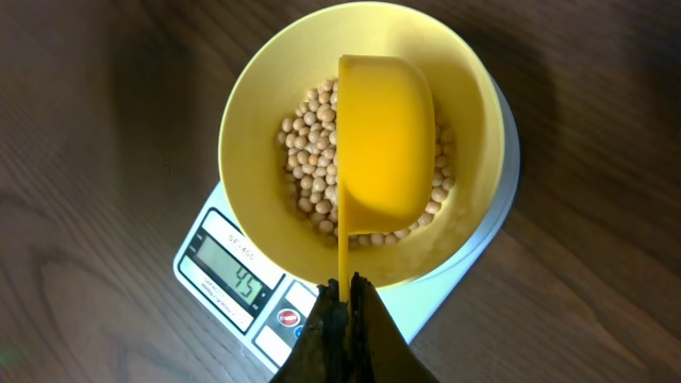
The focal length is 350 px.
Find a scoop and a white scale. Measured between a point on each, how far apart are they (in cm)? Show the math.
Scoop: pixel (386, 118), depth ≈ 9.8 cm
White scale: pixel (253, 297), depth ≈ 21.9 cm
Gap in the image plane ≈ 11.1 cm
Depth gap = 21.9 − 9.8 = 12.1 cm
Straight-line distance = √(gap in the image plane² + depth gap²) = √(11.1² + 12.1²) = 16.4 cm
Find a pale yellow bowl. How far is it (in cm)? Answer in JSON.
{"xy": [358, 28], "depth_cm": 15.0}
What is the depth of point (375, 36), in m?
0.151
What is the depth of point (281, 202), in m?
0.174
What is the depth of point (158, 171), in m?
0.266
